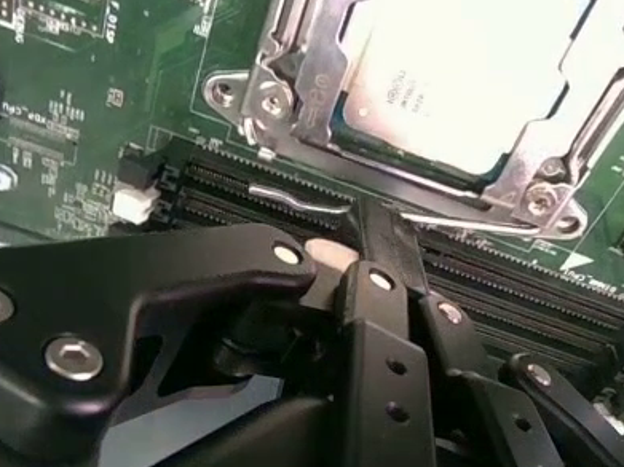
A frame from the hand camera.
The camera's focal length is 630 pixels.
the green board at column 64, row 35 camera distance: 15.6cm
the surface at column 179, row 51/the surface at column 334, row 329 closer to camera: The surface at column 334, row 329
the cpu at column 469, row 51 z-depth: 13.8cm
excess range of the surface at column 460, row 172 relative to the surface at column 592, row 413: 4.5cm
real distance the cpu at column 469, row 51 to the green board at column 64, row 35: 9.6cm
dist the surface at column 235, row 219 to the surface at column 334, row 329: 7.6cm
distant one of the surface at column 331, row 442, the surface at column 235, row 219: The surface at column 235, row 219
